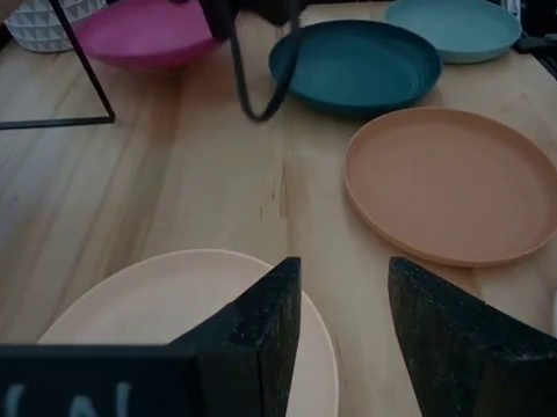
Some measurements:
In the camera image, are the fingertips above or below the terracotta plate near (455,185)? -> below
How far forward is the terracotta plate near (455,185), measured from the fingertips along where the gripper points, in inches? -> roughly 8.8 inches
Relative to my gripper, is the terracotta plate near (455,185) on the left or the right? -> right
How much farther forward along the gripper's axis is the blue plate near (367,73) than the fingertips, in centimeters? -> roughly 37.8 centimeters
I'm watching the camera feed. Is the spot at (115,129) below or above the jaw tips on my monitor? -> above
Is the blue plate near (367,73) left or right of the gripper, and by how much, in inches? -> right: 1.9 inches
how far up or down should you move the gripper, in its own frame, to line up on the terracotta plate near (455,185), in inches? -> down: 1.4 inches
